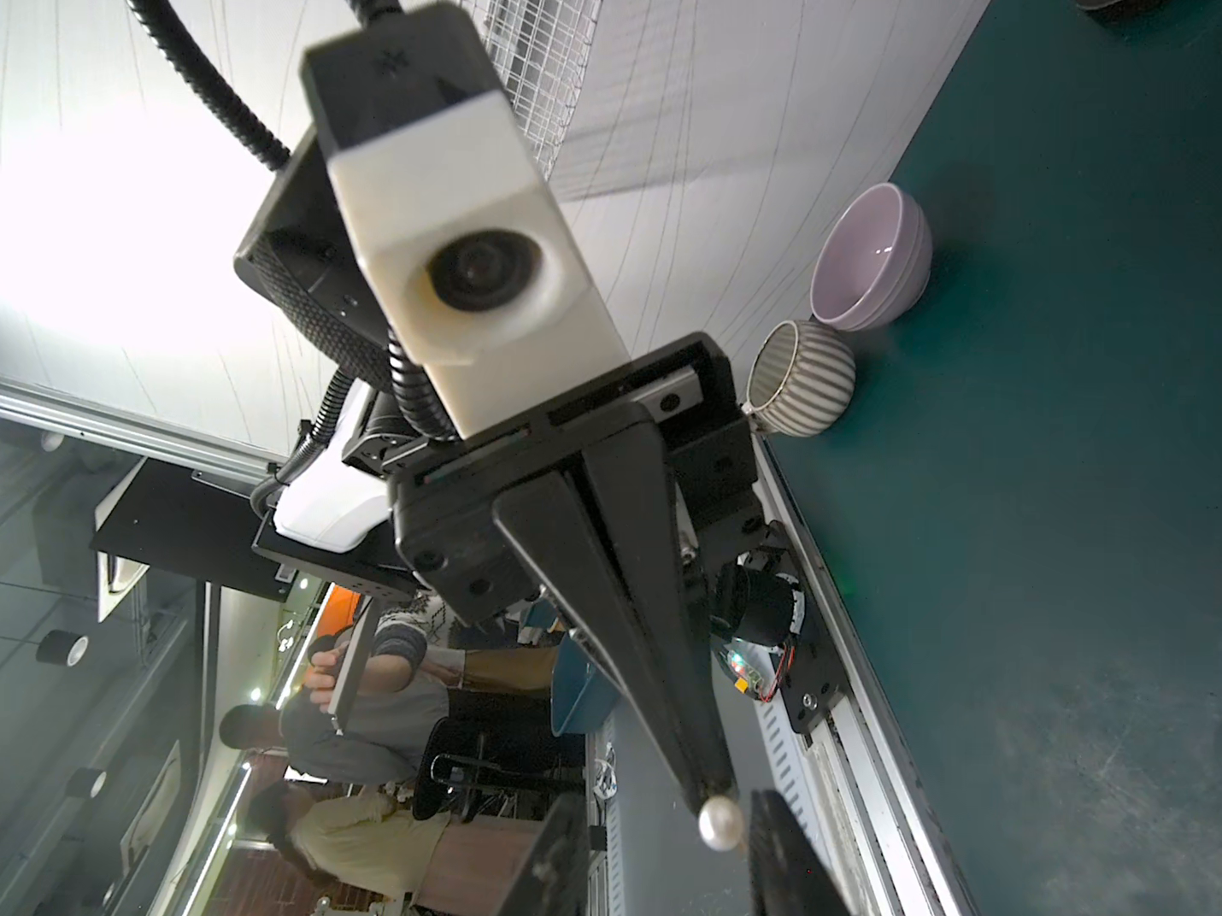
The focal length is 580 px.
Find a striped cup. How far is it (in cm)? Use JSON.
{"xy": [801, 382], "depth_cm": 51.7}
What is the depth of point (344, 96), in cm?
9.3
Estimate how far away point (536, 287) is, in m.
0.110
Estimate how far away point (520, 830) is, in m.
1.933
